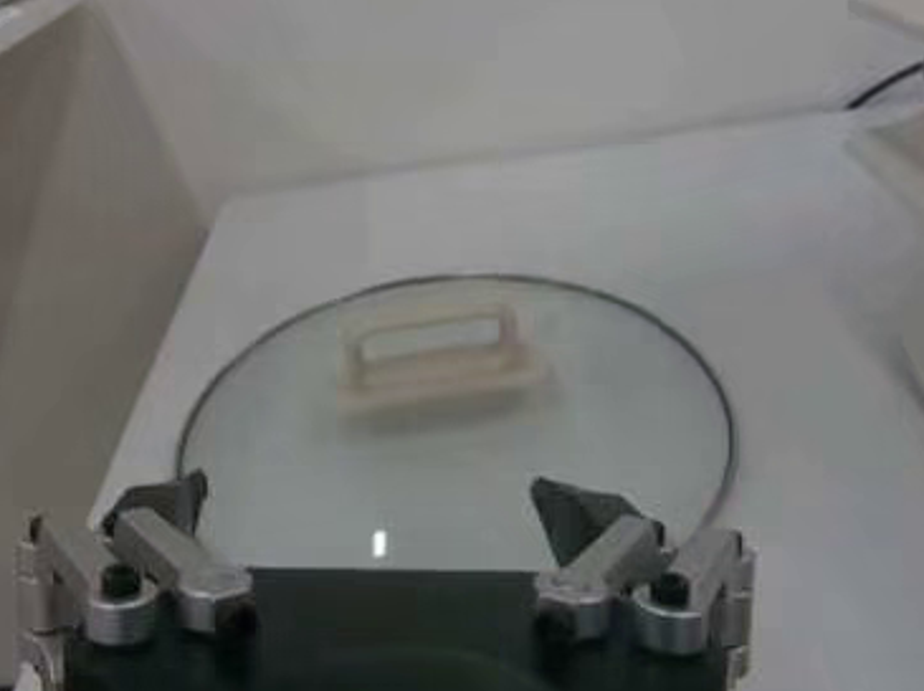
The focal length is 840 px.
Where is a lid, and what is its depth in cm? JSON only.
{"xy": [446, 388], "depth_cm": 40.7}
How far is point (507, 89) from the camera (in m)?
0.700
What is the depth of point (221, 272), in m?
0.629
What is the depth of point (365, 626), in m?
0.146
